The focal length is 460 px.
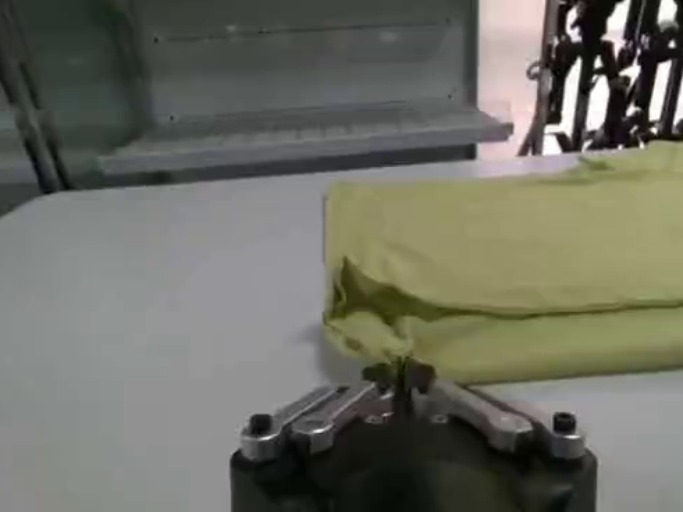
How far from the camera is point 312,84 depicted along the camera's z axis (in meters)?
1.281

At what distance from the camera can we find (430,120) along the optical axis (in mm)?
1081

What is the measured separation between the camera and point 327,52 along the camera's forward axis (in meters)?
1.249

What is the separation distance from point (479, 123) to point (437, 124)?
94 mm

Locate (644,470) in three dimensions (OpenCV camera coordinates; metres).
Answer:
(0.113, 0.080, 0.162)

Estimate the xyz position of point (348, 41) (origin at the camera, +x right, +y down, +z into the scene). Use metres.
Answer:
(0.021, -0.578, 1.240)

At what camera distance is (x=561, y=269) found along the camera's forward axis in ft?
0.980

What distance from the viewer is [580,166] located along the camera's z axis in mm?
491

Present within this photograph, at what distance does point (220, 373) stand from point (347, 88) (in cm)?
118.3

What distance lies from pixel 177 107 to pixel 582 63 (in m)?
1.061

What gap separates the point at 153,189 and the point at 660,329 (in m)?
0.507

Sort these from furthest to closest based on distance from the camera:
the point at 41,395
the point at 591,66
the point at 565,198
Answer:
the point at 591,66, the point at 565,198, the point at 41,395

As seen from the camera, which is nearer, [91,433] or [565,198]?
[91,433]

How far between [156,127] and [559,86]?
1081 mm

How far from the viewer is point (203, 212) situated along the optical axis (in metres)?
0.461

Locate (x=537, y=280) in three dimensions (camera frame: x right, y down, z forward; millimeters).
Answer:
(127, 16, 288)

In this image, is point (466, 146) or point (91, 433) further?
point (466, 146)

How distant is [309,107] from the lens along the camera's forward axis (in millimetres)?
1309

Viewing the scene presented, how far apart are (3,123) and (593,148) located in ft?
5.128

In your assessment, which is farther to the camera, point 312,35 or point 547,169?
point 312,35

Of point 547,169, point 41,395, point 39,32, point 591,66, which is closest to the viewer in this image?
point 41,395

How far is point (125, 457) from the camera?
7.59 inches

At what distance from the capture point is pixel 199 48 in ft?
4.049
